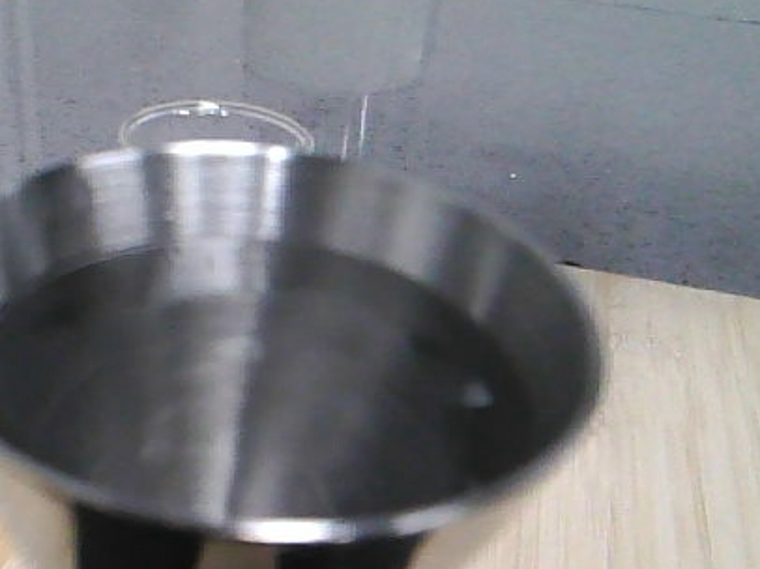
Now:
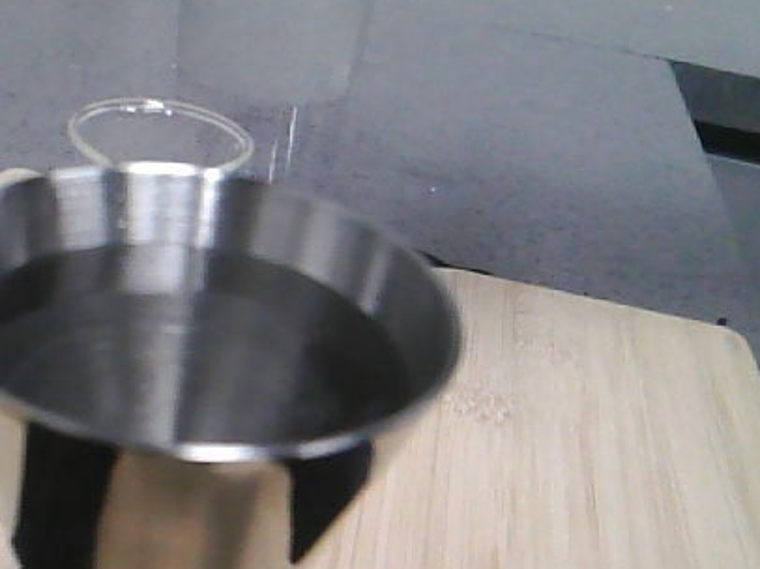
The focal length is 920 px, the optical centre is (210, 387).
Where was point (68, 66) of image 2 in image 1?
[129, 68]
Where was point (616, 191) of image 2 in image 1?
[715, 169]
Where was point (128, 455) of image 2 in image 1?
moved
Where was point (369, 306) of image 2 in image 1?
moved
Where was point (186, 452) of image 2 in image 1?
moved
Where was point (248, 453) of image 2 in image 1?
moved
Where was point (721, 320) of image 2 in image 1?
out of view
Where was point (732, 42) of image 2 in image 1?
out of view
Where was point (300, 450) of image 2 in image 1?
moved
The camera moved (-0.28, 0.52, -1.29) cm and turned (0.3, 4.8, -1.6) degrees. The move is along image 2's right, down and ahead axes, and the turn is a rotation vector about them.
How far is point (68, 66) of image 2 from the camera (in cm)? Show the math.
In image 1: (129, 68)
Lens distortion: small
With the camera's turn undone = (129, 68) rotated by (-0.3, -4.8, 1.6) degrees = (60, 67)
Disparity in x = 60 - 68 = -8 px, too small to triangulate
Depth by eye ≈ 52.7 cm
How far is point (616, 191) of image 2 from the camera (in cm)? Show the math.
In image 1: (715, 169)
Lens distortion: small
With the camera's turn undone = (715, 169) rotated by (-0.3, -4.8, 1.6) degrees = (624, 195)
Disparity in x = 624 - 616 = 8 px, too small to triangulate
Depth by eye ≈ 47.2 cm
